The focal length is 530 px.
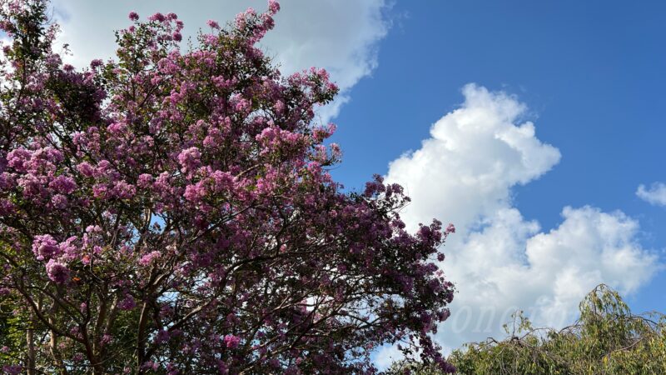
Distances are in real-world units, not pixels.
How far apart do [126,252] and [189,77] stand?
15.3 feet

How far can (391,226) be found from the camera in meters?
11.8

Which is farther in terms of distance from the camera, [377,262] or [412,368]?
[412,368]

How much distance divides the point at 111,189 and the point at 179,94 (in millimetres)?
3354

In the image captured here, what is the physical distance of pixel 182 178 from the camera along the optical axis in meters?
10.2

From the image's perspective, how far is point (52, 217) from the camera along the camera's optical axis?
955 centimetres

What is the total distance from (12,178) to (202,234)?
10.1ft

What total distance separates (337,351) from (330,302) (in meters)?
1.30

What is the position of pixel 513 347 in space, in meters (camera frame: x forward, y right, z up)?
(15.47, 5.22, -4.64)

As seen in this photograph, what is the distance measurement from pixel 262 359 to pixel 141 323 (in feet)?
8.52

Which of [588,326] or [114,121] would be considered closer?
[114,121]

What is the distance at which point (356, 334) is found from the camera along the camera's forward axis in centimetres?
1283

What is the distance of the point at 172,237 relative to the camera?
412 inches

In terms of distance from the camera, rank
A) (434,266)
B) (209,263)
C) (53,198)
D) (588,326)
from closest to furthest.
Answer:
(53,198)
(209,263)
(434,266)
(588,326)

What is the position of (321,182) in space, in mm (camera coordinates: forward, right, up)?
(10211, -215, 103)

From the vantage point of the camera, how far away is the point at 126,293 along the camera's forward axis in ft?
29.2

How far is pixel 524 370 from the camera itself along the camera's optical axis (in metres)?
14.9

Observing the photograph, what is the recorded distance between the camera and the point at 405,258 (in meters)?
11.6

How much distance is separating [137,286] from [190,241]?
4.01 ft

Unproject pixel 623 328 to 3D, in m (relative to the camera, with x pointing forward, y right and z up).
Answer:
(15.35, 8.34, -4.05)

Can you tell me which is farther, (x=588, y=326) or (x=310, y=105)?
(x=588, y=326)

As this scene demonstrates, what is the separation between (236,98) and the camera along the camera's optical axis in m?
11.7

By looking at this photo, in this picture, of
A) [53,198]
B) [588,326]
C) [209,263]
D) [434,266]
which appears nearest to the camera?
[53,198]
